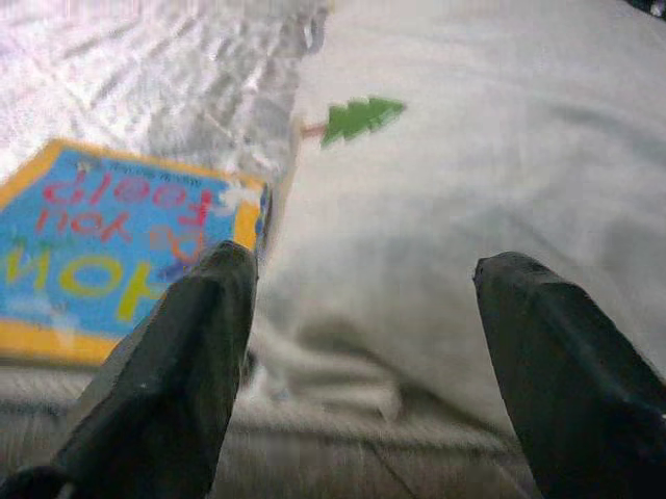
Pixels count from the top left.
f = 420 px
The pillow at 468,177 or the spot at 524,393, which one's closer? spot at 524,393
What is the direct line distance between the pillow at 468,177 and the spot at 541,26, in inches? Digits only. 5.2
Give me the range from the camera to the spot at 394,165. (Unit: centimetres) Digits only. 20.0
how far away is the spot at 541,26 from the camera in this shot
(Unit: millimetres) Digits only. 248
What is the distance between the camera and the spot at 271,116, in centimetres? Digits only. 48.7
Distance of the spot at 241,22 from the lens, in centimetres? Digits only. 76.7
